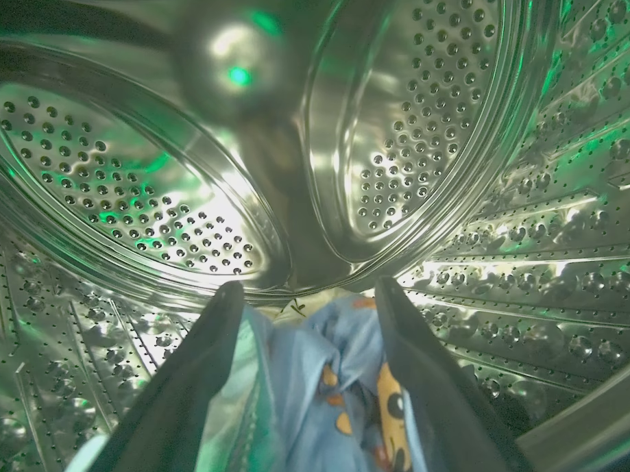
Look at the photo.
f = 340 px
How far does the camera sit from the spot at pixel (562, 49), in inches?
10.2 in
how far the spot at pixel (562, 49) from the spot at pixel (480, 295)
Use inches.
8.4 in
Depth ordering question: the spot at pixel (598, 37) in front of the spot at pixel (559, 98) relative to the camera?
yes
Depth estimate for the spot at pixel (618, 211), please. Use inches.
8.6 in
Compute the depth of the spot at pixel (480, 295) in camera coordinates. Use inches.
11.7 in
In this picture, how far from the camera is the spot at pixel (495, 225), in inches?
12.2 in
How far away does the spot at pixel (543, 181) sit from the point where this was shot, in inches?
10.8 in
